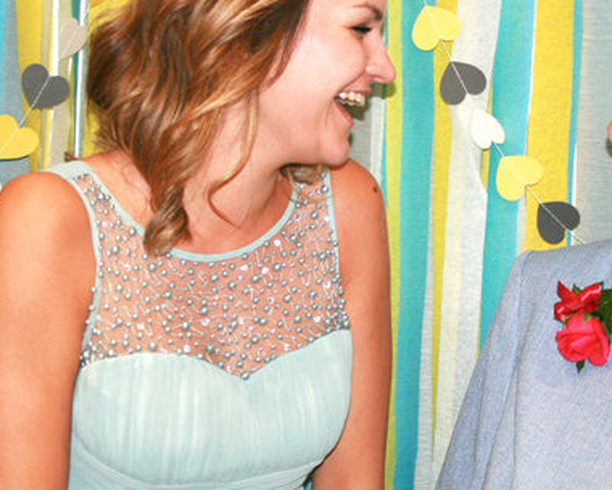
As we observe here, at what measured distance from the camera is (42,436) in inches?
67.0

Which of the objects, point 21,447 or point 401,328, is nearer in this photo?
point 21,447

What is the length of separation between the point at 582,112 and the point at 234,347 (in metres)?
0.92

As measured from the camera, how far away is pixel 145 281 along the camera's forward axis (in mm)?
1818

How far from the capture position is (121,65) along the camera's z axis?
6.27 ft

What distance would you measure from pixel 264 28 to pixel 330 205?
0.39 metres

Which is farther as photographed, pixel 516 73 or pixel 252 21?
pixel 516 73

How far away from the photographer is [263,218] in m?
1.97

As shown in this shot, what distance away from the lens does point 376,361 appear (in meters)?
2.04

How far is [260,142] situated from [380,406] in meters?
0.55

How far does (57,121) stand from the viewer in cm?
227

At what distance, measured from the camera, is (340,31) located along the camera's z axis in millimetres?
1831

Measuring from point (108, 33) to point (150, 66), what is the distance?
0.44 ft

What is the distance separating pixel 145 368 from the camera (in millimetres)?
1774

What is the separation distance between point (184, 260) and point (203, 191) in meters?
0.13

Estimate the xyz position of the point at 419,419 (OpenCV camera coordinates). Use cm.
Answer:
(24, 37, 234)

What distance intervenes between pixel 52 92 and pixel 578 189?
1.12 m

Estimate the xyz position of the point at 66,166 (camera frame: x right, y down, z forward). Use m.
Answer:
(-0.41, -0.13, 1.83)

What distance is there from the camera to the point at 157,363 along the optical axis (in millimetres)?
1782

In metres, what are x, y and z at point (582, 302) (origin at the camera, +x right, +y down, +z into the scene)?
(0.47, 0.10, 1.89)

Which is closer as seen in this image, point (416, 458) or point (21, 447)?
point (21, 447)
